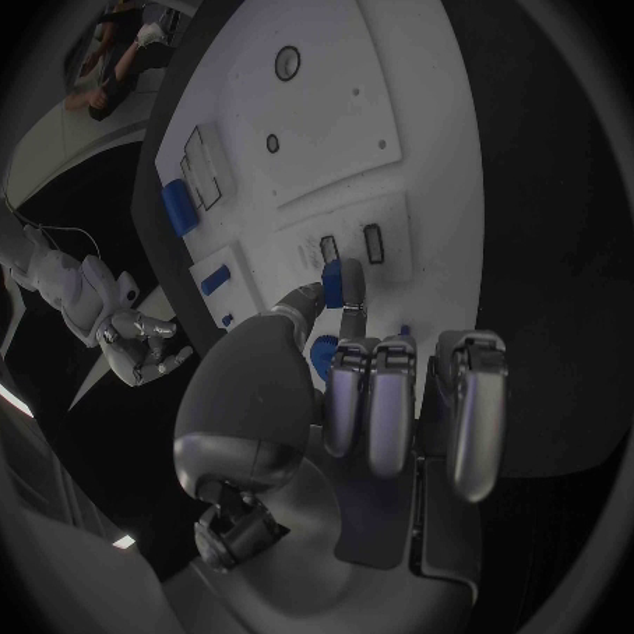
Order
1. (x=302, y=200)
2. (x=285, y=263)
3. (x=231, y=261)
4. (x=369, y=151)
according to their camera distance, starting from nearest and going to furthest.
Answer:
1. (x=369, y=151)
2. (x=302, y=200)
3. (x=285, y=263)
4. (x=231, y=261)

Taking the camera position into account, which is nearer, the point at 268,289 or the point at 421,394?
the point at 421,394

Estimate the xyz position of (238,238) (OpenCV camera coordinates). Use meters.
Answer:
(-0.090, -0.073, 0.201)

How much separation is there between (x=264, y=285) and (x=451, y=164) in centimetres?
20.2

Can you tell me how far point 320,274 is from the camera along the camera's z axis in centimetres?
16.3

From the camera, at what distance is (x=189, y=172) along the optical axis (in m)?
0.168

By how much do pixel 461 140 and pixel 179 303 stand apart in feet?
1.932

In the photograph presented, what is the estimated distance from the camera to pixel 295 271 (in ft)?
0.575

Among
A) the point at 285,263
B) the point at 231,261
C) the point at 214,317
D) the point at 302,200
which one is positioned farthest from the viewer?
the point at 214,317

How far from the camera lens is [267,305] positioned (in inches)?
9.32

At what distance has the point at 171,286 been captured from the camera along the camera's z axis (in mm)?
417

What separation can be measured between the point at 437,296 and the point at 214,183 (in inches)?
8.37

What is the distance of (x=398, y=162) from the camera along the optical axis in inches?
3.84

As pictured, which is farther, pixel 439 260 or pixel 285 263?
pixel 285 263

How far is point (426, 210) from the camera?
10.3 cm

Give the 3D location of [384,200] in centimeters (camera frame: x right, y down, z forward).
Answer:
(4.3, -5.9, 10.8)

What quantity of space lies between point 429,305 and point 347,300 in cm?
6.8

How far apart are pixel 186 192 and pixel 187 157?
5.7 centimetres

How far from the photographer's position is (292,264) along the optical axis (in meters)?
0.172

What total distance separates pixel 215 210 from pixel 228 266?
0.057 meters

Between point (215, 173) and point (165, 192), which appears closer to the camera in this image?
point (215, 173)

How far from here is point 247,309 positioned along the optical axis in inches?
9.48

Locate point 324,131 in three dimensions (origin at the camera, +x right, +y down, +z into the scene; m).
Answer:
(0.005, -0.095, 0.101)
